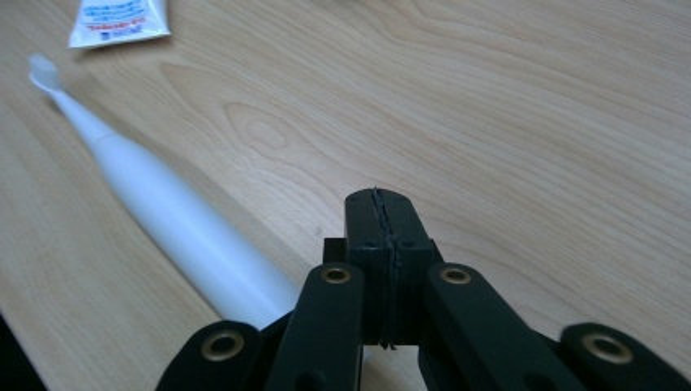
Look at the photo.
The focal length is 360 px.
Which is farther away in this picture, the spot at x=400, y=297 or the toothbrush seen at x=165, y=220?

The toothbrush seen at x=165, y=220.

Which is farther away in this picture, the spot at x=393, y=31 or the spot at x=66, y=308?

The spot at x=393, y=31.

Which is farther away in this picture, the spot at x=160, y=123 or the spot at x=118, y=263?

The spot at x=160, y=123.

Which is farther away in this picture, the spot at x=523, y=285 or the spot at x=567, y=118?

The spot at x=567, y=118.

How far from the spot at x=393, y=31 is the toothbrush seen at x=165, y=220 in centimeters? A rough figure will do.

16 centimetres.

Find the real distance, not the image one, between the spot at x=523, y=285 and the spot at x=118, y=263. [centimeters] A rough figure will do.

17 centimetres.

